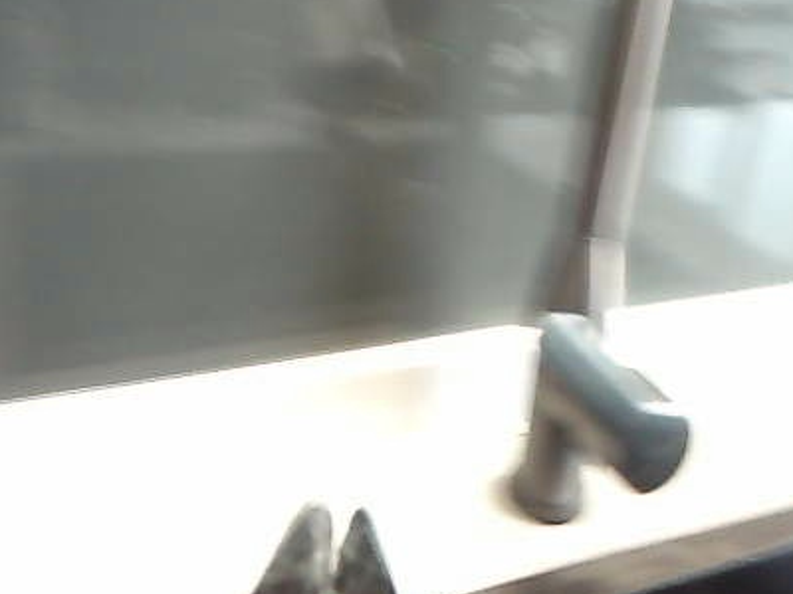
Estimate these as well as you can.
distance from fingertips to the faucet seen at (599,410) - 295 millimetres
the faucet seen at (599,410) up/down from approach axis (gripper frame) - 185 millimetres down
